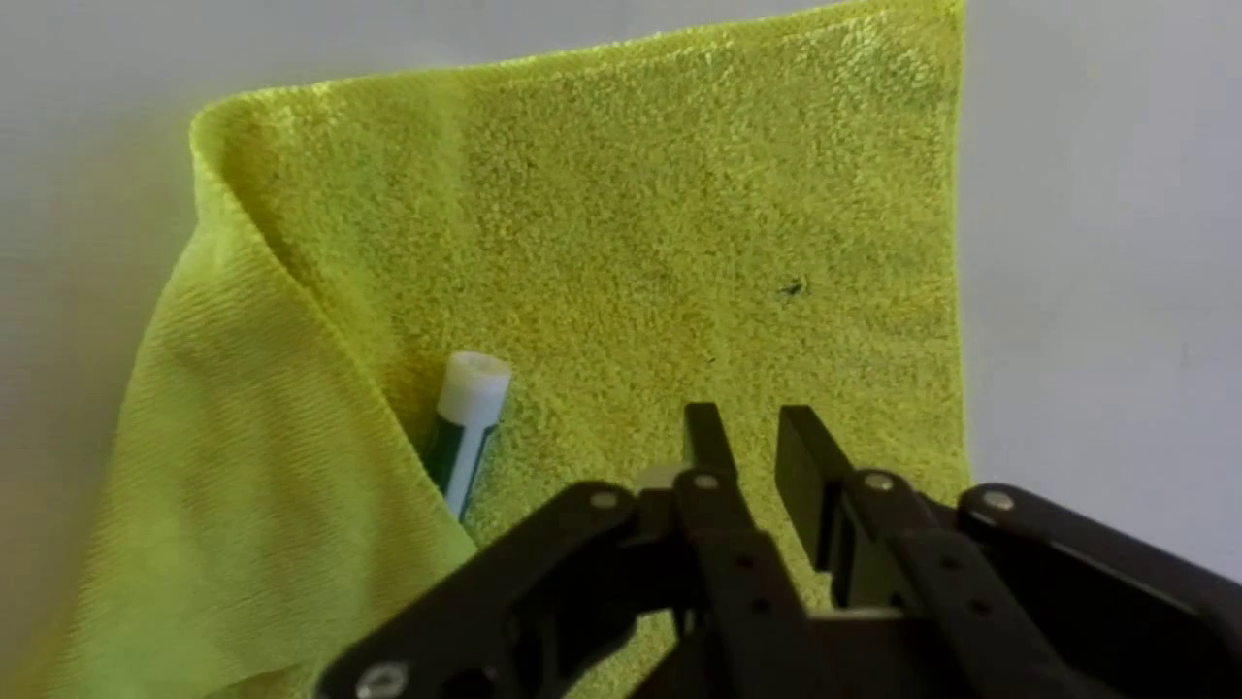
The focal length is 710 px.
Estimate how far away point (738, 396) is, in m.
0.237
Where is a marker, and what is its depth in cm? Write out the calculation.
Pixel: (476, 375)
Endpoints: (442, 493), (484, 355)
Apparent span = sqrt((484 - 442)**2 + (493 - 355)**2) = 144 px
Actual span ~ 4.3 cm
Distance = focal length * actual span / apparent span = 710 * 4.3 / 144 = 21.2 cm
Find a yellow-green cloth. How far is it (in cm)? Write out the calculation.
Pixel: (644, 215)
Endpoints: (120, 417), (954, 293)
Apparent span = sqrt((954 - 120)**2 + (417 - 293)**2) = 843 px
Actual span ~ 25.2 cm
Distance = focal length * actual span / apparent span = 710 * 25.2 / 843 = 21.2 cm
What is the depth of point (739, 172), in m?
0.213
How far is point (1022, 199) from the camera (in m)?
0.227
